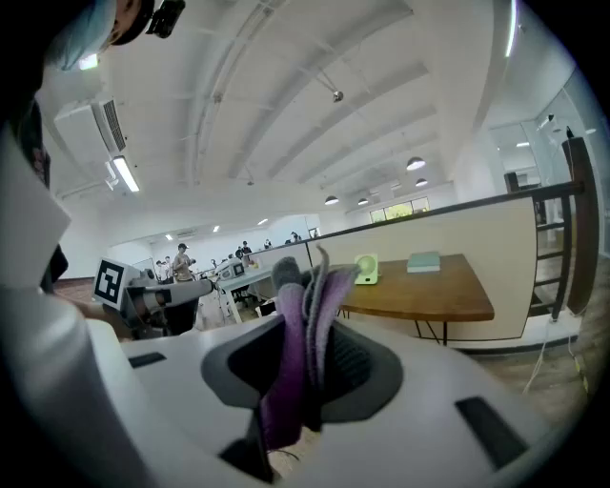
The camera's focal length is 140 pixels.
Input: The purple cloth located at (299, 328) to the point at (258, 261), how far? (in feet) Leave out the unit.
Output: 6.8
Input: Is the point at (204, 180) nearer the camera than the purple cloth located at (299, 328) is?
Output: no
Input: How far is it from the point at (204, 180) over to the point at (187, 220)? (in feet) Leave out the unit.
Output: 4.3
Input: Along the viewing direction, how far away is the point at (249, 173)? (in feet) Leave out the unit.
Output: 13.2
